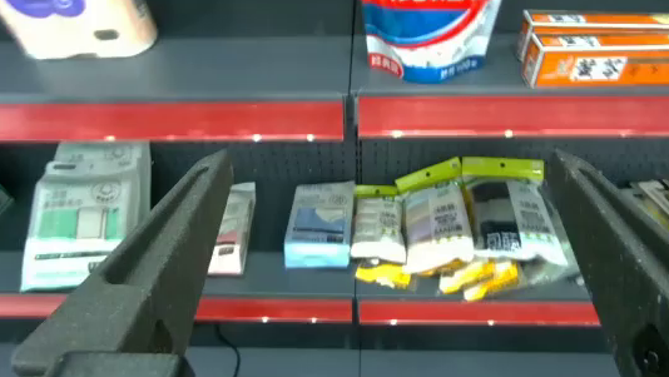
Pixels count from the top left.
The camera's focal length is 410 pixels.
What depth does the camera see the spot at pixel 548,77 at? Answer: 40.1 cm
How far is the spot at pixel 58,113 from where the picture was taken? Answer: 46.3 cm
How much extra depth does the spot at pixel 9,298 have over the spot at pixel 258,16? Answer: 21.4 cm
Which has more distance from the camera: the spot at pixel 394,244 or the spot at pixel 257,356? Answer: The spot at pixel 257,356
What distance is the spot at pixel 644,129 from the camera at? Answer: 40.7 cm
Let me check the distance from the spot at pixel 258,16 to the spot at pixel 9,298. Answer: 71.5 cm
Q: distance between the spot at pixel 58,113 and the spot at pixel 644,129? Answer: 62.8 cm
